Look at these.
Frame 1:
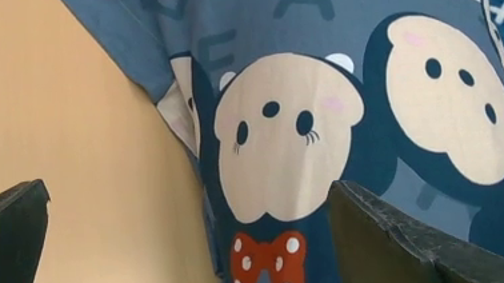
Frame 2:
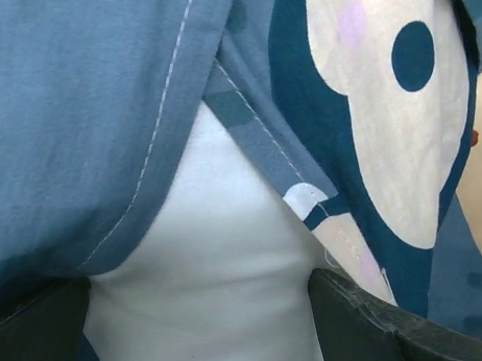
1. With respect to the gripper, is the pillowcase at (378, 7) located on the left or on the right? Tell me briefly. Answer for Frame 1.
My answer: right.
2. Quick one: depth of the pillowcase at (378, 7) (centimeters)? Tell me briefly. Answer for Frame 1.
42.1cm.
